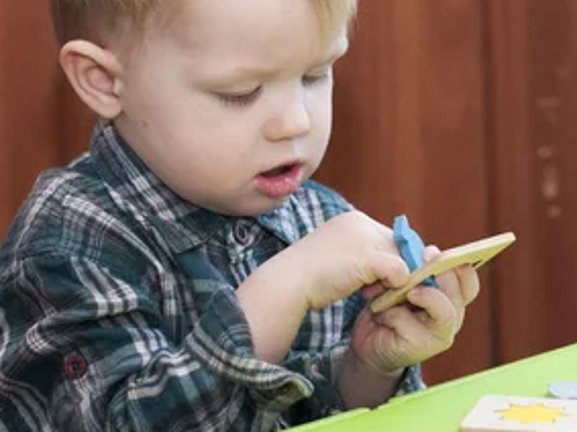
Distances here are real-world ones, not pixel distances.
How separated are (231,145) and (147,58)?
3.2 inches

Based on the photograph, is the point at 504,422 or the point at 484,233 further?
the point at 484,233

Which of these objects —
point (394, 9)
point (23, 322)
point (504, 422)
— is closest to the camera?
point (504, 422)

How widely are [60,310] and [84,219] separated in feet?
0.25

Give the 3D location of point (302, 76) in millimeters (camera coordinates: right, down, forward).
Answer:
(9, -90, 992)

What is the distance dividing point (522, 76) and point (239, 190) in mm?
1088

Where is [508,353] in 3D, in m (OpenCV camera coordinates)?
(0.29, 0.18, 2.03)

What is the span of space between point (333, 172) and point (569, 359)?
3.17 feet

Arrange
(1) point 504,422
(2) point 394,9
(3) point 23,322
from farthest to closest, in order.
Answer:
(2) point 394,9 → (3) point 23,322 → (1) point 504,422

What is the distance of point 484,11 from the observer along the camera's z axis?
6.57 ft

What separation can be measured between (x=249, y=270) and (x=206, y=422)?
0.65 ft

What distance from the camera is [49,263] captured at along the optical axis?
94cm

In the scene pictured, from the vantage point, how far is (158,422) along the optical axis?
0.89 metres

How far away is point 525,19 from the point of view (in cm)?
202

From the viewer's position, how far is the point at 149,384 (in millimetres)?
898

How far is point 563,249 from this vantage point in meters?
2.07

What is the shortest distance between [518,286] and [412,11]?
396 millimetres

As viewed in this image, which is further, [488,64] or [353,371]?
[488,64]

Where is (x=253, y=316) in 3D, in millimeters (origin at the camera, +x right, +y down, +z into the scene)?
(-21, 61, 935)

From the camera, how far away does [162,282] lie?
3.31 ft

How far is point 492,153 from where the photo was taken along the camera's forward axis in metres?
2.01

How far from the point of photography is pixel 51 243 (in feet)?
3.17
